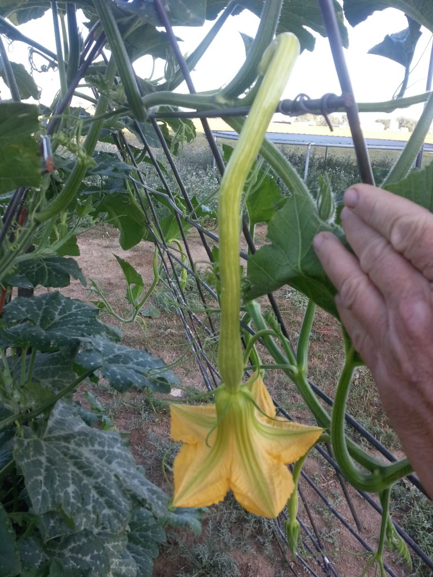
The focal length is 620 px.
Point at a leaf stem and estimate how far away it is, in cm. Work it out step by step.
Location: (305, 337)
Edges: (300, 371), (310, 300)
Apparent span = √((310 - 300)² + (371 - 300)²) = 72 px
Real span ≈ 7.0 cm
Depth = focal length · real span / apparent span = 620 · 7.0 / 72 = 60.3 cm
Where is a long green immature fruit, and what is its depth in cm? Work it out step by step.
Location: (233, 196)
Edges: (226, 387), (279, 35)
Apparent span = √((279 - 226)² + (387 - 35)²) = 356 px
Real span ≈ 22.7 cm
Depth = focal length · real span / apparent span = 620 · 22.7 / 356 = 39.5 cm
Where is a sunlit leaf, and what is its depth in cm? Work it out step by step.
Location: (292, 256)
Edges: (289, 283), (299, 195)
Apparent span = √((299 - 289)² + (283 - 195)²) = 89 px
Real span ≈ 6.9 cm
Depth = focal length · real span / apparent span = 620 · 6.9 / 89 = 48.1 cm
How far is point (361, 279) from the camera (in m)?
0.435
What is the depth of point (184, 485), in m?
0.439
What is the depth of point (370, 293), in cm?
43.2
